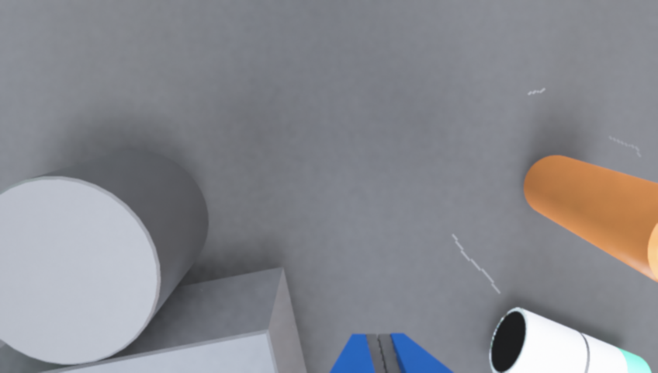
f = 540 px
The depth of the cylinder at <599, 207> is 14.7 cm.
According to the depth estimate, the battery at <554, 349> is 18.9 cm from the camera.
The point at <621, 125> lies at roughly 19.9 cm from the camera.
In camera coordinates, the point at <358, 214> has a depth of 20.5 cm.
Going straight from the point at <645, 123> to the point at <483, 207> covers 6.6 cm.
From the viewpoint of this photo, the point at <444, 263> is 20.8 cm away.
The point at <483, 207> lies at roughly 20.4 cm from the camera.
